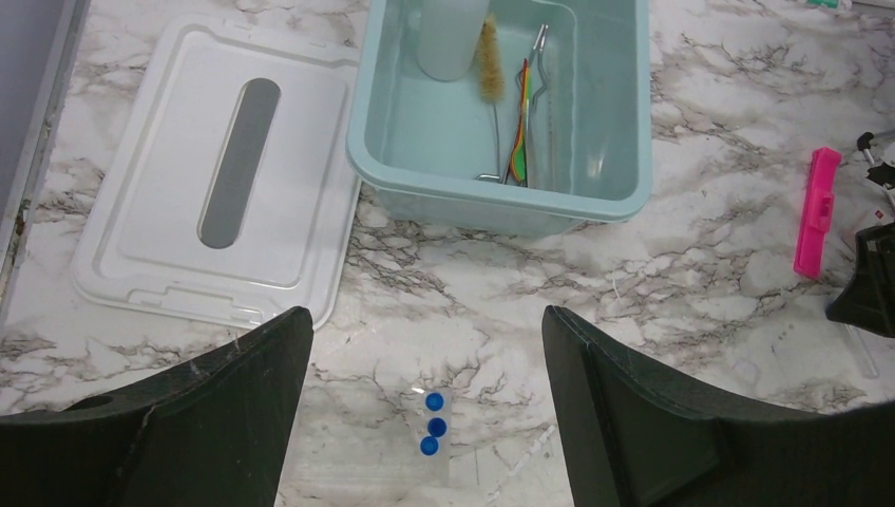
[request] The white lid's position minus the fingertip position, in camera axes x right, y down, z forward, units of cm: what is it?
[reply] -19.8, -3.0, 24.2
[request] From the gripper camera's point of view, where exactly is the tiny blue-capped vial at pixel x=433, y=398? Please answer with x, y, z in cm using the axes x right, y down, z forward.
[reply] -1.3, 10.0, 32.7
